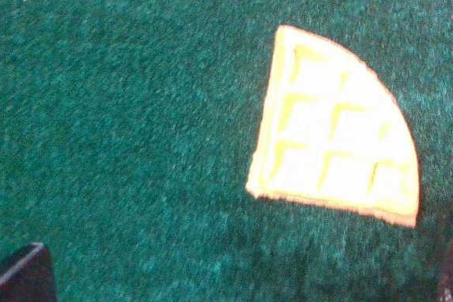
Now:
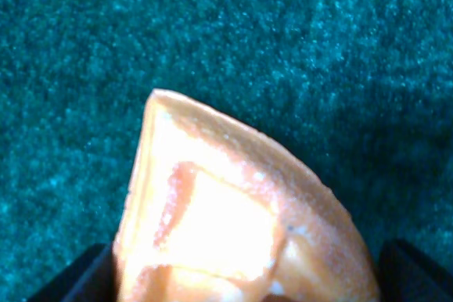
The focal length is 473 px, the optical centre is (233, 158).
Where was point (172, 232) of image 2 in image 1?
[295, 78]
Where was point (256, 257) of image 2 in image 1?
[332, 83]
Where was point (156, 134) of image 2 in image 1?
[284, 37]
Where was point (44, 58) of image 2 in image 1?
[226, 28]
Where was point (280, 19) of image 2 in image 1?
out of view
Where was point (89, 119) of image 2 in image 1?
[247, 54]
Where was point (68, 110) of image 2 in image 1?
[237, 51]
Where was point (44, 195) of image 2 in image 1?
[227, 94]
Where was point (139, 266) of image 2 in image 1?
[282, 92]
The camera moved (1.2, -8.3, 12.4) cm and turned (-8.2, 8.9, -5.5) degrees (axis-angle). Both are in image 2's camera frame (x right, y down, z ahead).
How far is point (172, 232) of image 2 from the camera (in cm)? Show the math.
Match in image 1: (295, 78)
Lens distortion: small
Corrected for the turn = (295, 78) rotated by (8.2, -8.9, 5.5) degrees = (233, 10)
Shift in y = 10 - 232 = -222 px
Pixels from centre = 10 - 158 = -148 px
Depth = (focal length * move down - pixels from centre * move ahead) / shift = (473 * (-8.3) - (-148) * 12.4) / (-222) = (-3925.9 - (-1835.2)) / (-222) = -2090.7 / (-222) = 9.4 cm
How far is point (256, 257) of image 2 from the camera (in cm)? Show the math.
Match in image 1: (332, 83)
Lens distortion: small
Corrected for the turn = (332, 83) rotated by (8.2, -8.9, 5.5) degrees = (269, 20)
Shift in y = 20 - 257 = -237 px
Pixels from centre = 20 - 158 = -138 px
Depth = (focal length * move down - pixels from centre * move ahead) / shift = (473 * (-8.3) - (-138) * 12.4) / (-237) = (-3925.9 - (-1711.2)) / (-237) = -2214.7 / (-237) = 9.3 cm
